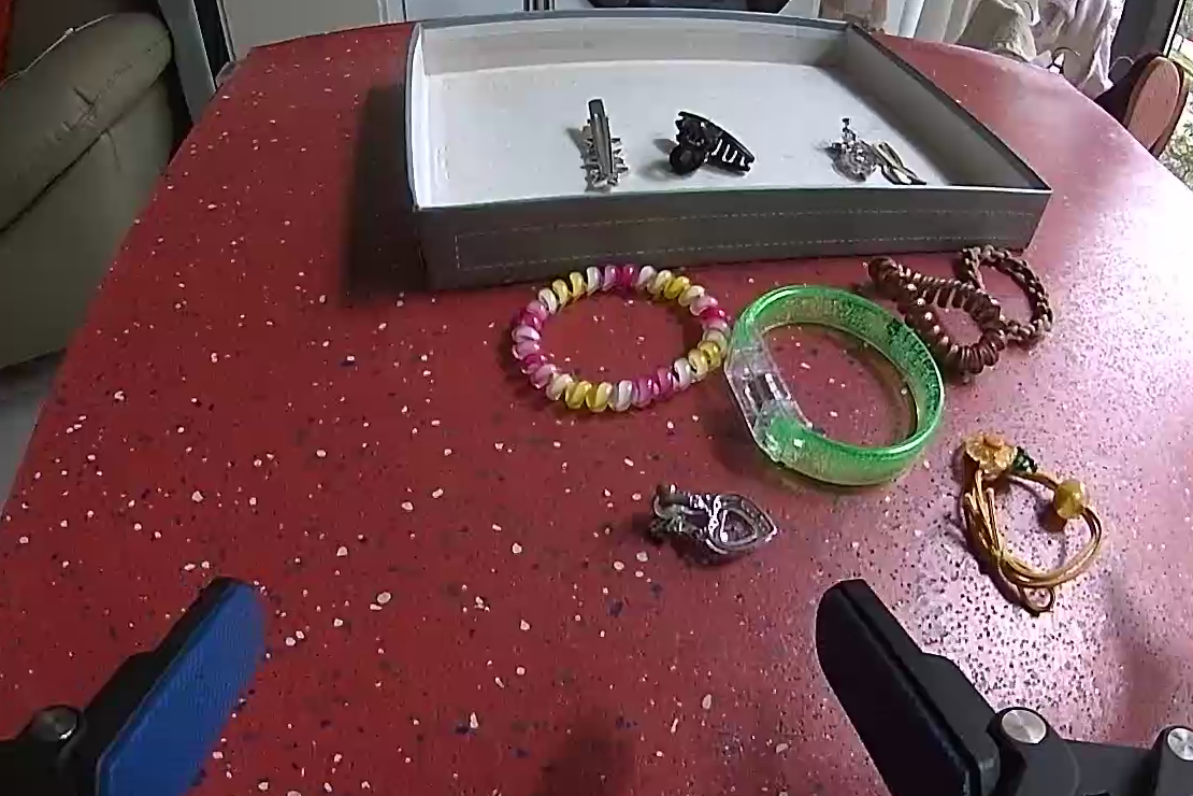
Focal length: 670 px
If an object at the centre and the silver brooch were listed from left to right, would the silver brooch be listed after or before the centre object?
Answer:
after
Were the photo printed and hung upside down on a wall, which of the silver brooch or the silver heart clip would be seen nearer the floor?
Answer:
the silver brooch
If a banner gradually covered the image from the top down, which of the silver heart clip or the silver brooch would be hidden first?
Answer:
the silver brooch
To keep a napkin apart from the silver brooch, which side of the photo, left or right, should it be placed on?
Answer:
left
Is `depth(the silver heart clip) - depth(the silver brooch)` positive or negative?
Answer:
negative
